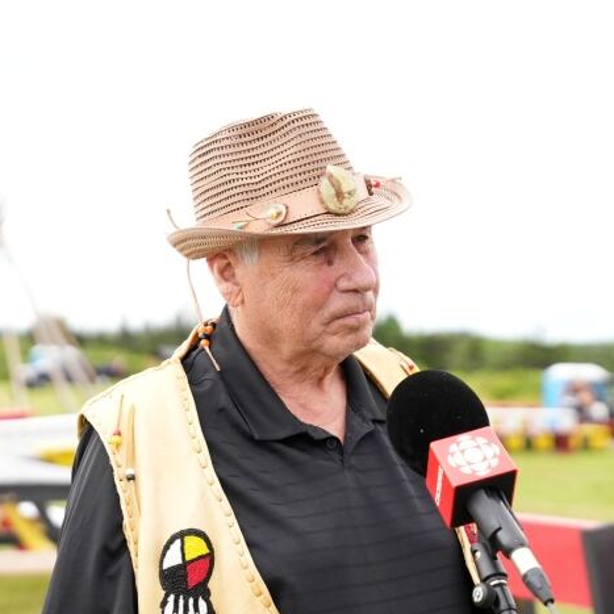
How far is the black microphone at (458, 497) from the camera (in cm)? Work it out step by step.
Edge pixels: (424, 370), (548, 605)
Physical size across the line of sight ~ 40.4 cm
Size in pixels = sqrt((548 - 424)**2 + (605 - 370)**2) = 266 px
Focal length ~ 1140 px
Depth = focal length * physical size / size in pixels = 1140 * 40.4 / 266 = 173.1 cm
